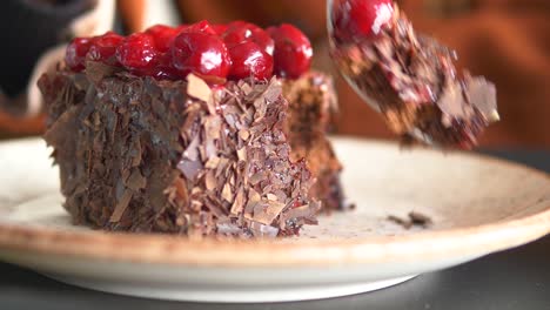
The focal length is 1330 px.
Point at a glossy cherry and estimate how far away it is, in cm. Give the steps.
Position in the image: (200, 54)
Edges: (172, 46), (230, 63)
Size in pixels = √((230 − 172)² + (63 − 46)²) = 60 px
Physical size ≈ 1.7 cm
Distance = focal length × physical size / size in pixels = 1330 × 1.7 / 60 = 37.7 cm
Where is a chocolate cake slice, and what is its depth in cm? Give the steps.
Position in the image: (192, 148)
Edges: (46, 134), (340, 164)
Size in pixels = √((340 − 46)² + (164 − 134)²) = 296 px
Physical size ≈ 8.6 cm
Distance = focal length × physical size / size in pixels = 1330 × 8.6 / 296 = 38.6 cm
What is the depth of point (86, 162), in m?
0.412
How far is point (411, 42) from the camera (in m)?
0.391
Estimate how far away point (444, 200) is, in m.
0.477
